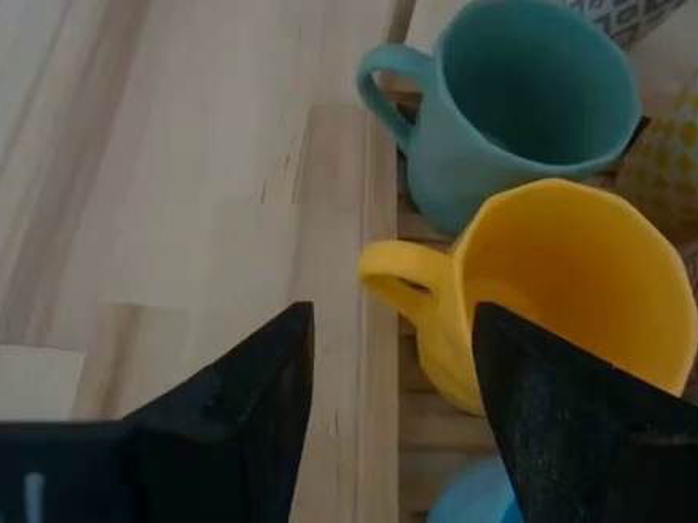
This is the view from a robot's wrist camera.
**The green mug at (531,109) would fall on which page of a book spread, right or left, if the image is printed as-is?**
right

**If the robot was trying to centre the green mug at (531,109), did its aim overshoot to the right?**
no

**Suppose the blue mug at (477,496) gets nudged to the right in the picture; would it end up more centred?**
no

